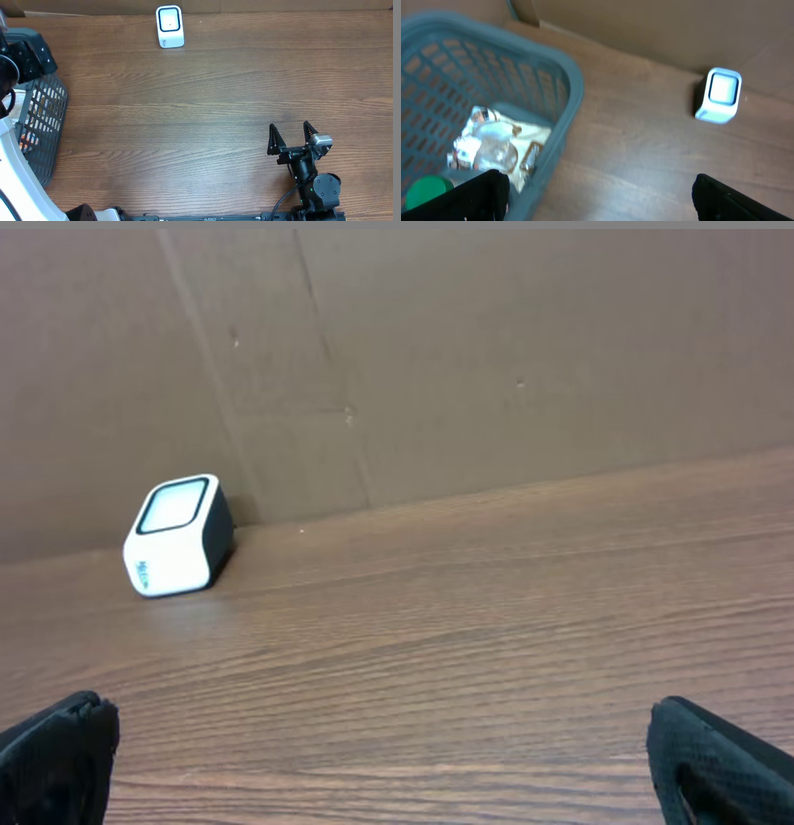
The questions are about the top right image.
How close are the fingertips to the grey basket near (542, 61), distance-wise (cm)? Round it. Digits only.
24
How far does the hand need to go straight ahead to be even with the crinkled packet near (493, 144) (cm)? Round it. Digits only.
30
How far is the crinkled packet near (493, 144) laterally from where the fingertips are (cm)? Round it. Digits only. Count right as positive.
-24
